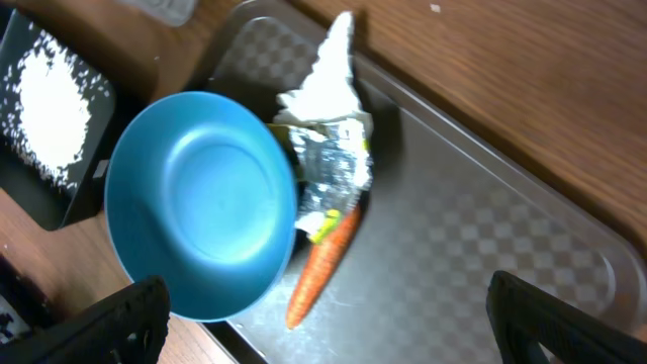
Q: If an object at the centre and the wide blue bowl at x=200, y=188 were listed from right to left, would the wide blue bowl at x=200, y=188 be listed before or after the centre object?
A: after
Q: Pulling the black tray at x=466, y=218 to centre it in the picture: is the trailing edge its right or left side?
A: right
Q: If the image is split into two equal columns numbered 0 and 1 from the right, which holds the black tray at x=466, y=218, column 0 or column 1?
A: column 0
